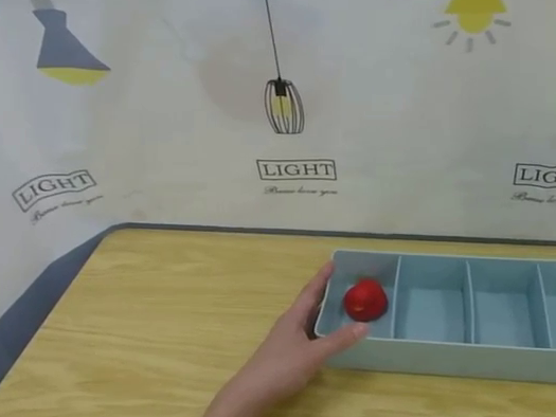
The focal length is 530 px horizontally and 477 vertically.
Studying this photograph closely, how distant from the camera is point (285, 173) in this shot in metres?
0.63

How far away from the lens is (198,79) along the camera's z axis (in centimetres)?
56.0

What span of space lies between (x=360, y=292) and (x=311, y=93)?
23.8 cm

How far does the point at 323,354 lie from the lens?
47.6 cm

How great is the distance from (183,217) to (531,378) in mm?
466

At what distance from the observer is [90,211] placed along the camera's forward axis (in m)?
0.72

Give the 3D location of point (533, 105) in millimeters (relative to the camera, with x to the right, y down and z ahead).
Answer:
(255, -115, 496)

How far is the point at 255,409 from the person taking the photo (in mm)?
458

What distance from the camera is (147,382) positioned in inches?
22.74

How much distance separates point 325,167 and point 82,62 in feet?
0.89

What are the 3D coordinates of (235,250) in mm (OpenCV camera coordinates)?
(-53, 59, 710)

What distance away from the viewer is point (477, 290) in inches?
22.52

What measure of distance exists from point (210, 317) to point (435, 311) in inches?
9.97

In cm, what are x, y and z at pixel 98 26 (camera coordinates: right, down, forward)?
(-16.5, -19.0, 52.8)

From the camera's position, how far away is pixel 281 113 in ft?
1.87

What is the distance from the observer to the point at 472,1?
1.448ft

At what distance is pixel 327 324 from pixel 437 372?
0.447 ft
